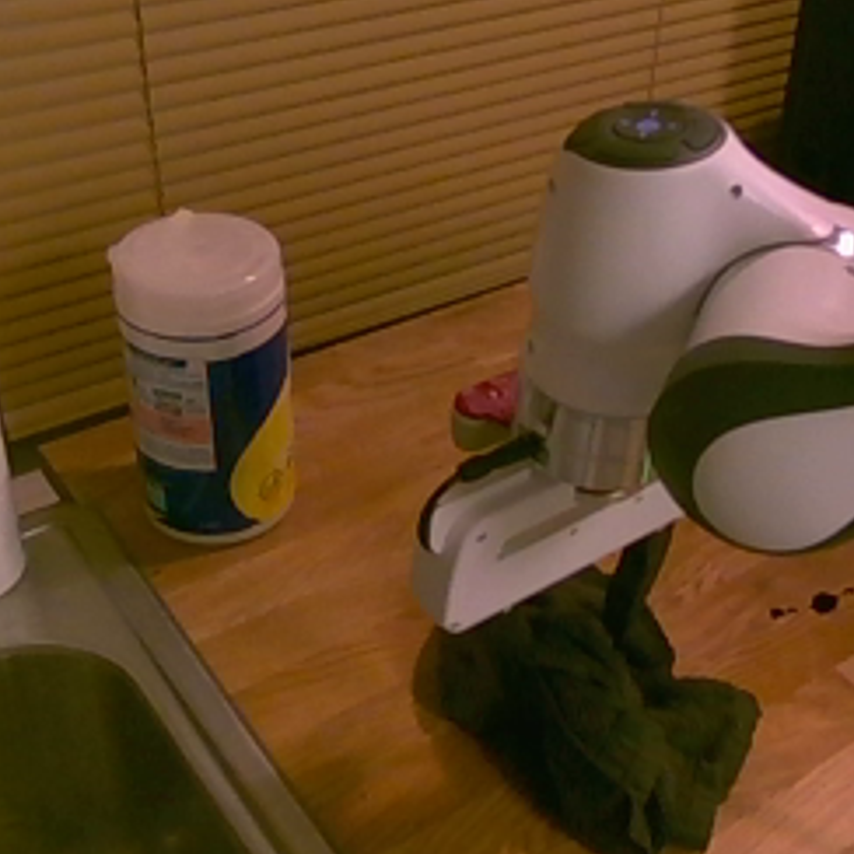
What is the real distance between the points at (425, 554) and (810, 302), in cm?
23.9
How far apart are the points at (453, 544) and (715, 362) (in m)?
0.189
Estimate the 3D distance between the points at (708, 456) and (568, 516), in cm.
18.1
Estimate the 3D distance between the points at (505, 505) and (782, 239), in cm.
18.4
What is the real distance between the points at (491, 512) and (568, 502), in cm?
5.0
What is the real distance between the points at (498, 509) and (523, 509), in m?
0.015
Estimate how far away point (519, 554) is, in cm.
69.3
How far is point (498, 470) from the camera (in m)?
0.668
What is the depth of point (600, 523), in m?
0.726
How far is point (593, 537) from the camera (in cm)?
72.9
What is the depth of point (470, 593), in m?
0.683
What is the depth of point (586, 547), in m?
0.730
